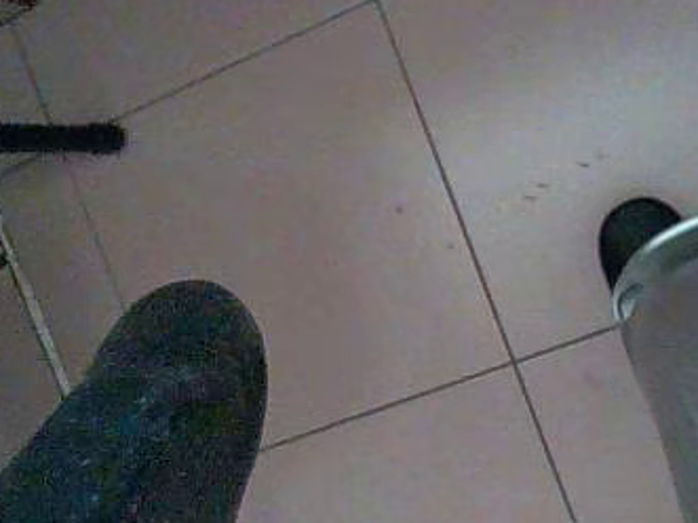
Input: i need the depth for the tiled floor at <496, 47>
Give it in m. Leave out the unit.
Output: 0.598
Input: Quick one: depth of the spot at pixel <300, 98>? Give it in m. Leave out the unit.
Output: 0.646
Input: The spot at pixel <673, 190> is less than 0.3 m from camera, true?
Output: no
Input: How much distance separates the camera from the spot at pixel <429, 226>? Give it in m. Leave out the unit.
Output: 0.624
Input: I need to know if the spot at pixel <629, 41> is closer than 0.2 m to the camera.
Output: no
Input: Is the spot at pixel <446, 298> nearer to the point the photo was taken from than the spot at pixel <247, 450>?
Output: no
Input: distance from camera to the spot at pixel <561, 317>? Give it in m. Leave out the unit.
Output: 0.599
